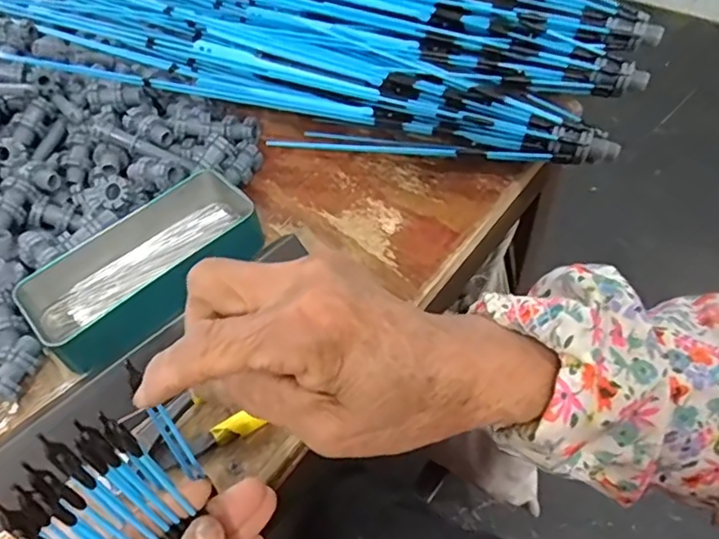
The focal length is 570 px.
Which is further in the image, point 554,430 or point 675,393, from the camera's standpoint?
point 675,393

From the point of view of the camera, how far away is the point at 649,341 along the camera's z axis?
0.246 metres

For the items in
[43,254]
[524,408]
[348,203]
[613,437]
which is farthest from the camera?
[348,203]

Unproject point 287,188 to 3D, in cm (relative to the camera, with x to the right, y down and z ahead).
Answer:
(-5.6, -6.3, 44.2)

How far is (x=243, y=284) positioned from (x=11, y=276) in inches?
9.72

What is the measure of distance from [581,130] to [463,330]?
22.5 centimetres

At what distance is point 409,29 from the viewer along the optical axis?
16.83 inches

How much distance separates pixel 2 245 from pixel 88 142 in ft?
0.344

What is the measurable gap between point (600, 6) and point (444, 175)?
15.7 centimetres

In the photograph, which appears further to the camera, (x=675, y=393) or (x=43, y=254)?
(x=43, y=254)

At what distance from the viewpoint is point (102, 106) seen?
1.471 feet

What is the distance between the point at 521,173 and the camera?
42.7cm

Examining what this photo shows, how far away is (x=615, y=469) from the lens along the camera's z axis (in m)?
0.254

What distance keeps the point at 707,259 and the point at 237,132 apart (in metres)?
1.546

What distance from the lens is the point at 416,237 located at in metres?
0.402

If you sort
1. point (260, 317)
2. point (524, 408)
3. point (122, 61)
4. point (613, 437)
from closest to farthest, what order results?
point (260, 317) → point (524, 408) → point (613, 437) → point (122, 61)

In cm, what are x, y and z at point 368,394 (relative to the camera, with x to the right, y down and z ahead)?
(0.3, 4.1, 18.9)

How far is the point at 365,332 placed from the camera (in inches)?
7.54

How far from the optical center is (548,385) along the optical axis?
0.739 feet

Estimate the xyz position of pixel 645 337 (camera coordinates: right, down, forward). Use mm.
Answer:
(123, 29, 247)

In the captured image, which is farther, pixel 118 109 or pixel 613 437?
pixel 118 109

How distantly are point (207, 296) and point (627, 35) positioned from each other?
349mm

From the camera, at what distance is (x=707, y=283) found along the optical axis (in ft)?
5.376
